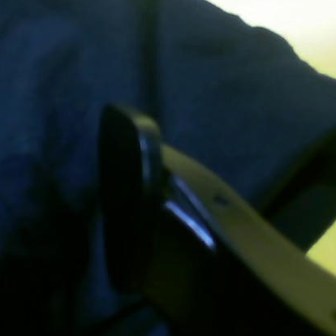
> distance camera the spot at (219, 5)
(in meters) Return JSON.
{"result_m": 0.179}
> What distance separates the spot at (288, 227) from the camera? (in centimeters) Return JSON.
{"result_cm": 15.1}
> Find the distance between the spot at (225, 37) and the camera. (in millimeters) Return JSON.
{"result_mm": 159}
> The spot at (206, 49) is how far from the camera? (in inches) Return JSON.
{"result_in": 6.2}
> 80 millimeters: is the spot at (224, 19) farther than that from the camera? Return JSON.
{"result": true}
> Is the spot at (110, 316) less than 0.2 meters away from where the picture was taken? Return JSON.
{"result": true}
